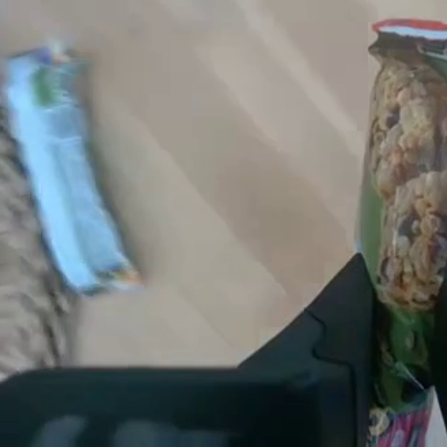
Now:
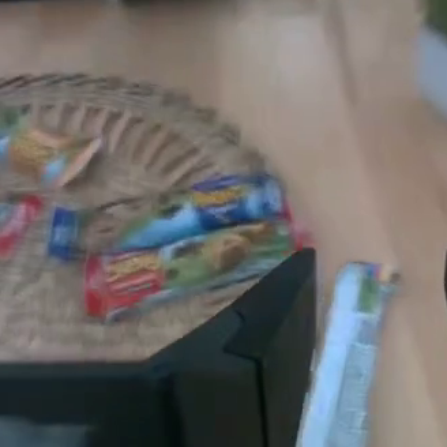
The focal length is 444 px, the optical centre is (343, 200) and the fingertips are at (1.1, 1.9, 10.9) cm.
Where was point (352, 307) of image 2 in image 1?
[34, 105]
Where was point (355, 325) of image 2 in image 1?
[45, 123]
